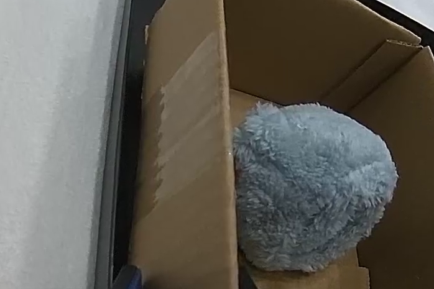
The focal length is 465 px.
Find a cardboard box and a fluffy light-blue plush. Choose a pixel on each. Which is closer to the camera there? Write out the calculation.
Cardboard box: at (188, 150), depth ~ 15.9 cm
Fluffy light-blue plush: at (309, 188), depth ~ 18.7 cm
Comparison: 15.9 < 18.7
Closer: cardboard box
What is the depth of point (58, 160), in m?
0.22
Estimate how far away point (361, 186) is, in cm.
18.7
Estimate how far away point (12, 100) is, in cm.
23.0
